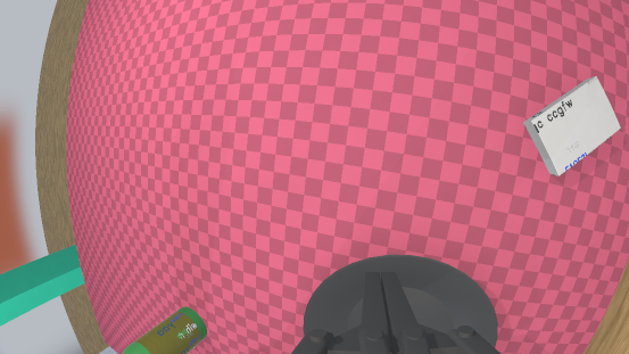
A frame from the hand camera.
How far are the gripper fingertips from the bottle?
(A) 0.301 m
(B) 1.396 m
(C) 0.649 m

A

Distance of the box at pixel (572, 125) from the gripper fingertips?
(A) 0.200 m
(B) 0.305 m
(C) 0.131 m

A

